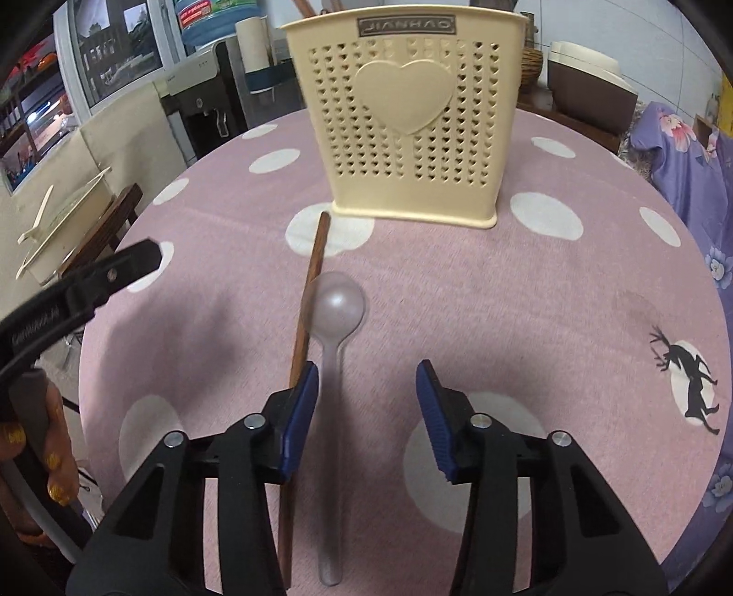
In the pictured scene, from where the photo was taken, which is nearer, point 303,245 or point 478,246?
point 478,246

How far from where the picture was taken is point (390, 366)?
139mm

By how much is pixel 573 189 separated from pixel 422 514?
31.3 centimetres

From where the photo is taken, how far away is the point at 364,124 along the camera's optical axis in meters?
0.156

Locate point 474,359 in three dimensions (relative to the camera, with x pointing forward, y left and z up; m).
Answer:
(0.135, -0.055, -0.033)

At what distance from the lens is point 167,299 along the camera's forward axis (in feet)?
0.621

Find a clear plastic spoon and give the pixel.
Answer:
[336,312]

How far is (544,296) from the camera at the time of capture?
0.497ft

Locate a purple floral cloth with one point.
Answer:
(686,165)

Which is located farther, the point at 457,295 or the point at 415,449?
the point at 457,295

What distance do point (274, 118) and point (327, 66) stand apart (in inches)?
31.03

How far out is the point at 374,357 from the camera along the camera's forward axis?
143 mm

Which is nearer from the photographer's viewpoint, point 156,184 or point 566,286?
point 566,286

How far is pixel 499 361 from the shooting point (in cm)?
13.2

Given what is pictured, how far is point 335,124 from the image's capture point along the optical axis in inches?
6.23

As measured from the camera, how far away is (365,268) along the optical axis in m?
0.182

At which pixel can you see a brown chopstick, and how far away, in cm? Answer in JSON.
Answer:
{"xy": [317, 256], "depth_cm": 18.8}

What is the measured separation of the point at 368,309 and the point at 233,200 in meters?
0.212

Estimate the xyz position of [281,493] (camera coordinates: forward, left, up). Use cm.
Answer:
(10.2, 4.0, -9.0)

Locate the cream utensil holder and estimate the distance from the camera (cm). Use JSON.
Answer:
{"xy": [404, 120], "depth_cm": 14.6}

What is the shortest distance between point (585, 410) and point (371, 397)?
11.5 centimetres

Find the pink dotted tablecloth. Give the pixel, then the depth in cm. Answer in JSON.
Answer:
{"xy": [458, 284], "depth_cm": 16.6}
